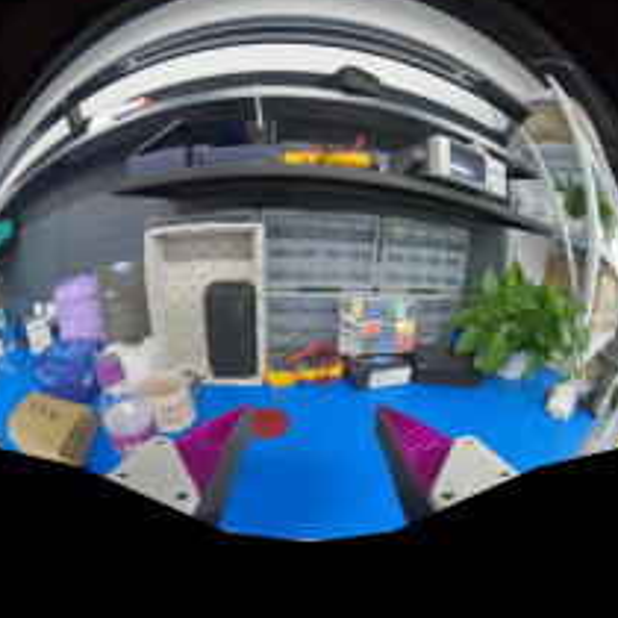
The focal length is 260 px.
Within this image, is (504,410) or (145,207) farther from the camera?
(145,207)

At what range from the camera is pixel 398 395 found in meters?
0.53

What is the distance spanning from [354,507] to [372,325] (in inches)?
16.11

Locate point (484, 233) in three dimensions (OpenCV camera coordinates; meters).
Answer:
(0.641, -0.274, 0.751)

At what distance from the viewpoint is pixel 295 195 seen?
681 mm

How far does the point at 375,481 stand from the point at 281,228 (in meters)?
0.53

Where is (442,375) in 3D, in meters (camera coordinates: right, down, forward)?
(0.313, 0.155, 0.532)

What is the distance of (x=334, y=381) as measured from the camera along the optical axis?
1.873 ft

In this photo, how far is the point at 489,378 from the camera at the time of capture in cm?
55.8

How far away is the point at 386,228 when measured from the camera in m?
0.57

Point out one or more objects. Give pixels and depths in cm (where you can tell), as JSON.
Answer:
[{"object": "blue container", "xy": [63, 369]}, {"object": "small red disc", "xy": [269, 425], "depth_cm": 43.2}, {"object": "smaller whitish cup", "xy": [169, 404], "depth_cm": 35.6}, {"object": "green plant", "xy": [519, 319], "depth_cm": 46.1}, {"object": "black box", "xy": [231, 328], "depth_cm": 50.6}, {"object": "cardboard box", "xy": [45, 428]}]

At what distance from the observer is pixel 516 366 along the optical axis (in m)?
0.52

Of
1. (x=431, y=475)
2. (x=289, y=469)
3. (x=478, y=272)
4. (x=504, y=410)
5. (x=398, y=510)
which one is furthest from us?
(x=478, y=272)

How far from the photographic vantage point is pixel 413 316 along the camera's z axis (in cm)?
60.1

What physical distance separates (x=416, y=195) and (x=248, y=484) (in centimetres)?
63.8

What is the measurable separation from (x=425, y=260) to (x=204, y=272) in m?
0.54

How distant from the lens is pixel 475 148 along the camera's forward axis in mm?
349

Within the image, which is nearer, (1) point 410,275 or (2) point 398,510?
(2) point 398,510
